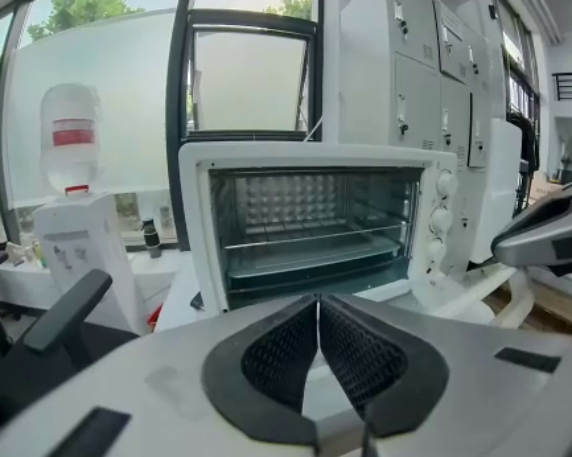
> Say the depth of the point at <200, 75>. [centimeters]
Approx. 106.8 centimeters
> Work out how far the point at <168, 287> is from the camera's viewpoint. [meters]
Approx. 1.104 meters
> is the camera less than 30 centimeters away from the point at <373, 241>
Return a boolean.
False
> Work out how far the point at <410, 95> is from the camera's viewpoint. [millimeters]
Approx. 583 millimeters
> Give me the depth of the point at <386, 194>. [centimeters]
Approx. 36.8 centimeters
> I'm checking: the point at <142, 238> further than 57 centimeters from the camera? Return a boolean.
True
